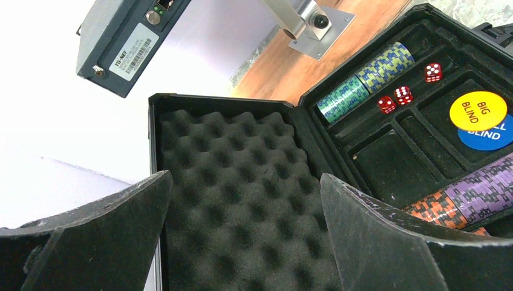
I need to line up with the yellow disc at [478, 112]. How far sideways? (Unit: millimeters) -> Looks like 252 millimeters to the right.
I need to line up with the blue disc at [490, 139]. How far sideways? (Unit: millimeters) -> Looks like 255 millimeters to the right.
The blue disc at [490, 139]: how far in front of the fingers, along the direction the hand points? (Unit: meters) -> Roughly 0.101 meters ahead of the tips.
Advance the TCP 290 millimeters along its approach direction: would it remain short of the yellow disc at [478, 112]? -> No
